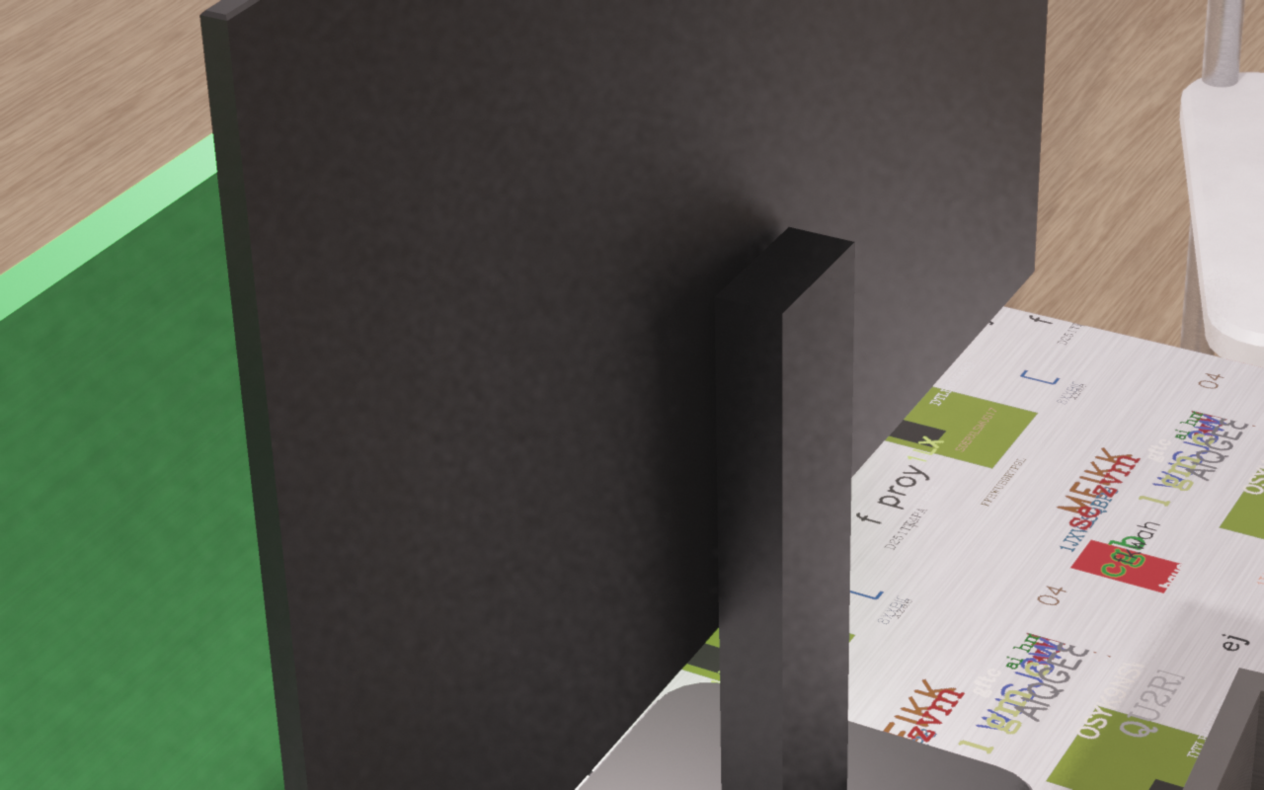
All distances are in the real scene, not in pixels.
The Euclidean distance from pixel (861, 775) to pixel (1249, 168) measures one hundred seven centimetres.
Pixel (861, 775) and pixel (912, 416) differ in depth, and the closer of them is pixel (861, 775).
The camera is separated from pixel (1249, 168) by two hundred fourteen centimetres.
